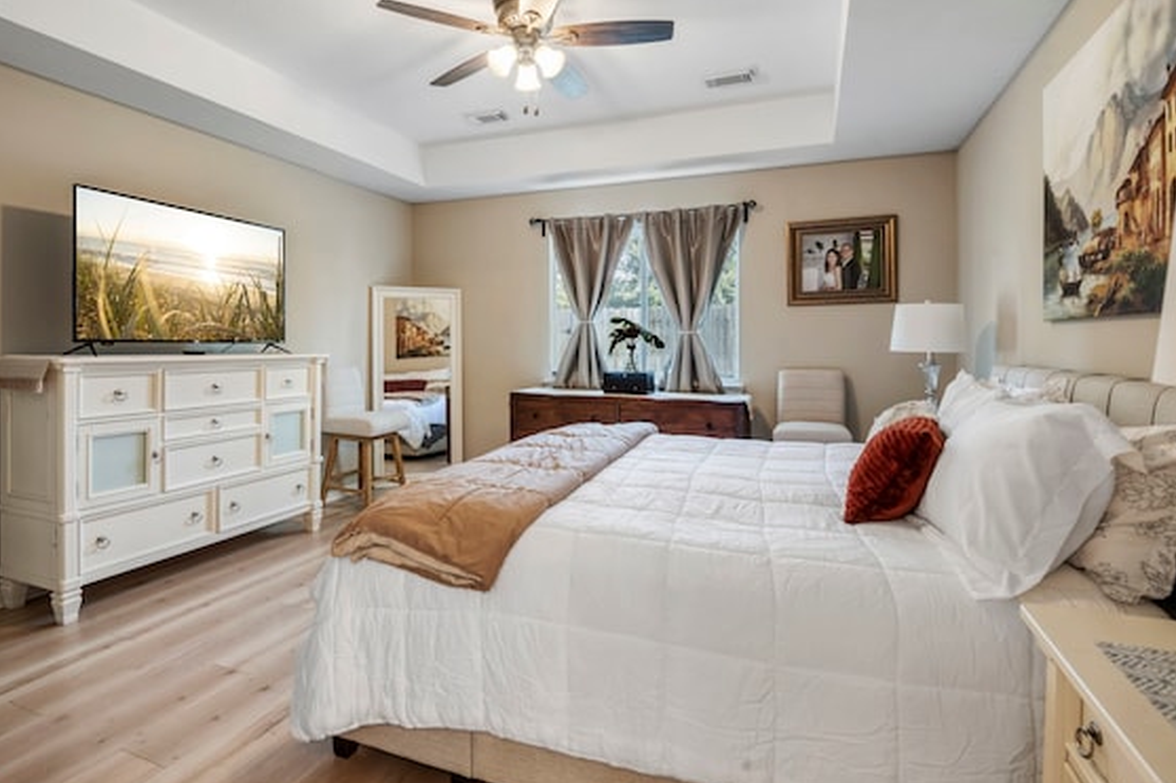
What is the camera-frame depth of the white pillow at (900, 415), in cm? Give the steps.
Edges: (867, 430), (936, 409)
True size across the view ≈ 27.4 cm
Size in pixels = √((936 − 867)² + (430 − 409)²) = 72 px
Focal length ≈ 600 px
Depth = focal length × true size ÷ size in pixels = 600 × 27.4 ÷ 72 = 228.3 cm
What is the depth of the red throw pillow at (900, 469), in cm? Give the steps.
Edges: (916, 415), (869, 523)
True size across the view ≈ 32.0 cm
Size in pixels = √((916 − 869)² + (523 − 415)²) = 118 px
Depth = focal length × true size ÷ size in pixels = 600 × 32.0 ÷ 118 = 162.7 cm
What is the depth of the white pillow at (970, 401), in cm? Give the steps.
Edges: (941, 429), (997, 385)
True size across the view ≈ 23.2 cm
Size in pixels = √((997 − 941)² + (429 − 385)²) = 71 px
Depth = focal length × true size ÷ size in pixels = 600 × 23.2 ÷ 71 = 196.1 cm
